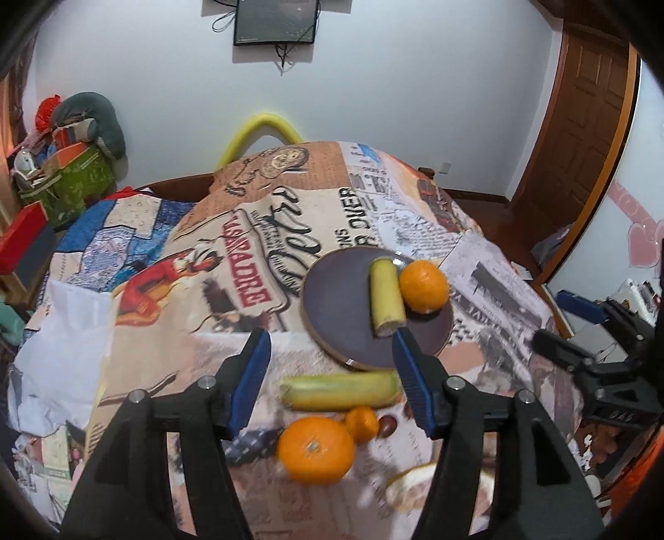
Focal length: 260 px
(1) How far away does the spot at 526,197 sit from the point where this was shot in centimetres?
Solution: 169.8 centimeters
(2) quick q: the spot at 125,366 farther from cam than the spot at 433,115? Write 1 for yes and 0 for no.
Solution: 0
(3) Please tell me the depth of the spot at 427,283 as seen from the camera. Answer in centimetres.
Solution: 28.2 centimeters
